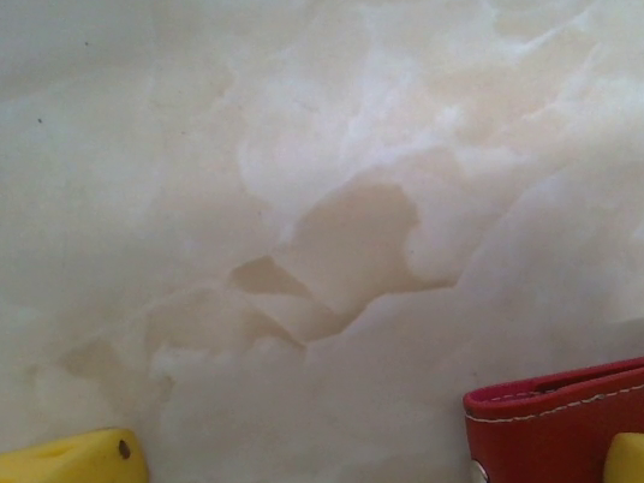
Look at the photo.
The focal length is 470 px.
In the picture from the camera on the wrist, what's the up/down difference between the red card holder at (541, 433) and the gripper's direction line?
up 0.2 inches
Determine if the red card holder is positioned left of the end effector. True or false?
false
